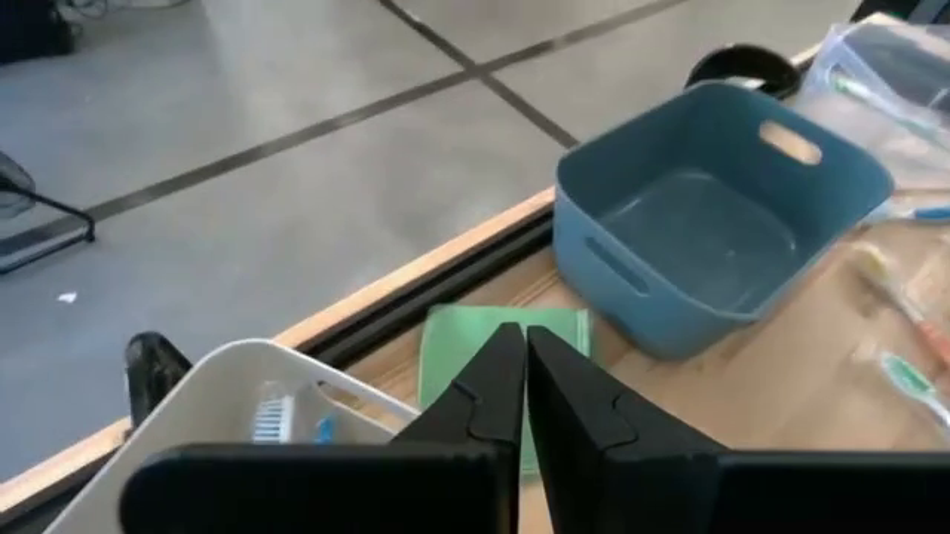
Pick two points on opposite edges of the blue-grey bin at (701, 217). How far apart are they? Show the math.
Actual size ≈ 15.9 cm
Edges: (628, 122), (785, 288)
Size in the image = √((785 - 628)² + (288 - 122)²) = 228 px
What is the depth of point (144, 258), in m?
1.340
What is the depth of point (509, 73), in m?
2.043
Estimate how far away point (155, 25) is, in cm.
209.1
